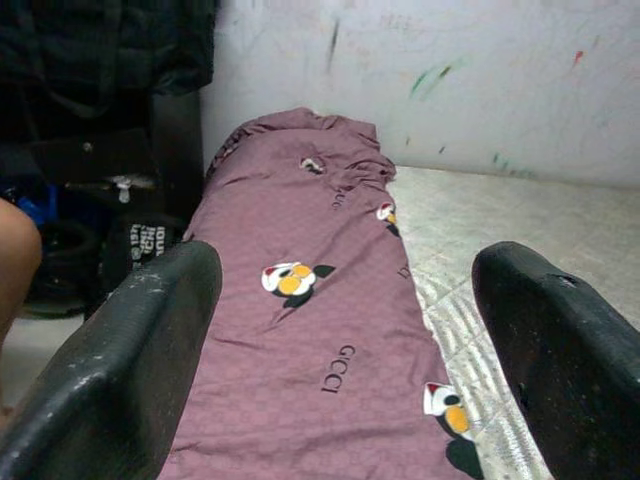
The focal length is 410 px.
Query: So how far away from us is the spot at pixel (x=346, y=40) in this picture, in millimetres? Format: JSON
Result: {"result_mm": 1133}
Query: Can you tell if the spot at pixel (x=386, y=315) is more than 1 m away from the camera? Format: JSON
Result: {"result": false}
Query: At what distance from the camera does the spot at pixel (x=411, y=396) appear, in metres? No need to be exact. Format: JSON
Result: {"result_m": 0.52}
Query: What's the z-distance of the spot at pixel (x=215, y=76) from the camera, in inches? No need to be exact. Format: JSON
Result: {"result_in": 46}
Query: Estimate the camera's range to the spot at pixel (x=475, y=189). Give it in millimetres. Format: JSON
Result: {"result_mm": 1187}
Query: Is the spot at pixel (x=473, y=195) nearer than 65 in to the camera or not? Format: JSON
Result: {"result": true}
